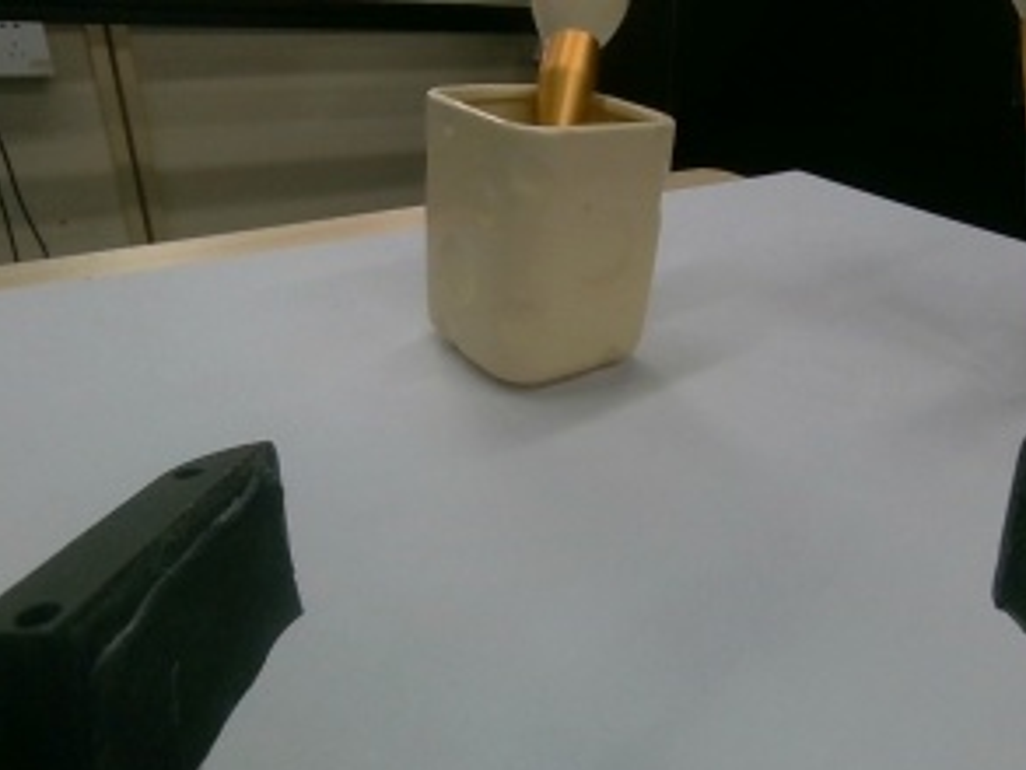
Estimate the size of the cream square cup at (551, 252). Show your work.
True span ~ 10.2 cm
Edge pixels: (551, 127), (551, 379)
Span in pixels = 379 - 127 = 252 px
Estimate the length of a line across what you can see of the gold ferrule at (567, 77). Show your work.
True span ~ 2.4 cm
Edge pixels: (541, 77), (597, 77)
Span in pixels = 597 - 541 = 56 px
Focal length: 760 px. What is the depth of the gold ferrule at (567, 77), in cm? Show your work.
Distance = focal length * true span / span in pixels = 760 * 2.4 / 56 = 32.6 cm
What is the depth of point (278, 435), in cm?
28.2
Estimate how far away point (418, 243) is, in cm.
46.5
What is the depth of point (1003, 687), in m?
0.21
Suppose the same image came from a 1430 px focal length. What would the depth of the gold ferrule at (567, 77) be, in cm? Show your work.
Distance = focal length * true span / span in pixels = 1430 * 2.4 / 56 = 61.3 cm
